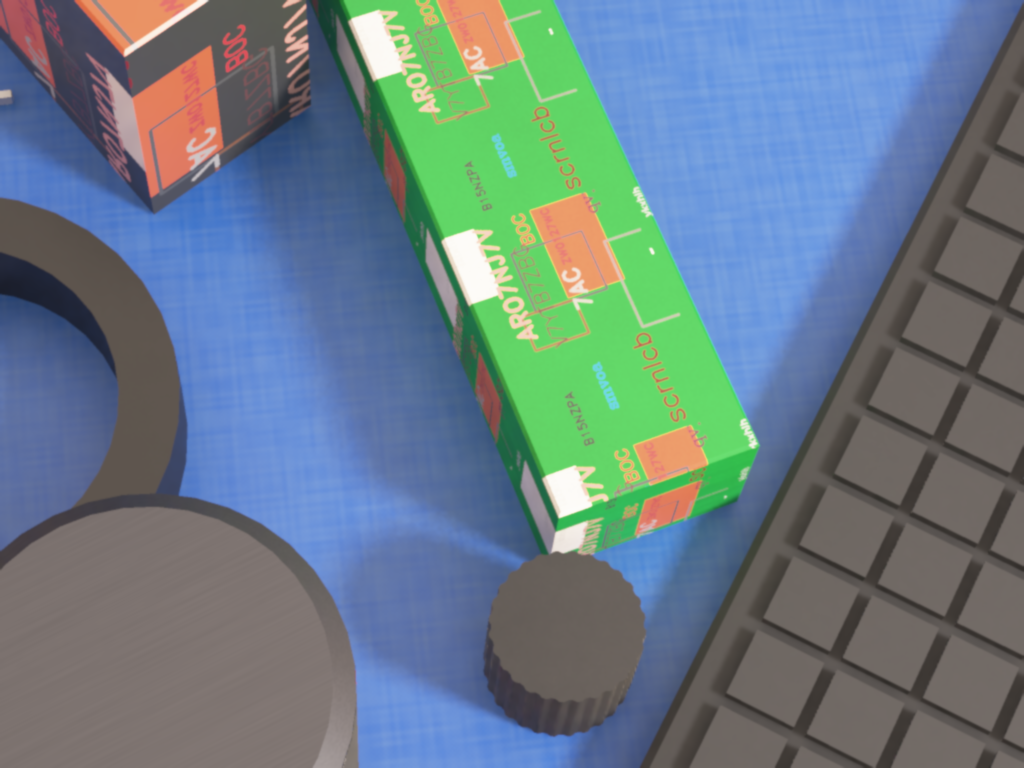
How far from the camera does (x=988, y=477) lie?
0.536 m

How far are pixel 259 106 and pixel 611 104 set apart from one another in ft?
0.286

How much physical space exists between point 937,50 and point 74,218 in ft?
0.710

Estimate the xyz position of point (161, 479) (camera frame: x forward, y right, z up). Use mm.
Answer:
(518, -76, -21)

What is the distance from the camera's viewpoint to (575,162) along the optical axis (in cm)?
53.9

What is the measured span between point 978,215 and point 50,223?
215mm

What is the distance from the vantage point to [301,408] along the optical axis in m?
0.552

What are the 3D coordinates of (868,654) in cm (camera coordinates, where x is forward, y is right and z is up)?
(51.8, 7.7, -5.8)

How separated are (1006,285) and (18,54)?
0.242m

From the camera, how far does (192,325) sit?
1.833 ft

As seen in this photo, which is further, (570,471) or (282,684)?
(570,471)

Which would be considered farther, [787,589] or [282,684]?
[787,589]

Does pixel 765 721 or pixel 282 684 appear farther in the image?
pixel 765 721

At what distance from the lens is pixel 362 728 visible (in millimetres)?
524

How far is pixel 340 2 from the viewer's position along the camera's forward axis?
55.3cm

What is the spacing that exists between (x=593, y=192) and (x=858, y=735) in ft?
0.435

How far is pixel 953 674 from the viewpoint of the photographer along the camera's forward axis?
0.518 m

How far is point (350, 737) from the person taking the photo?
414mm

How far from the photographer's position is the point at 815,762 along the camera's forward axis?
508 millimetres

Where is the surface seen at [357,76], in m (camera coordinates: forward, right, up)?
(0.564, -0.036, 0.072)

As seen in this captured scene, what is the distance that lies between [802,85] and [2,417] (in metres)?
0.210
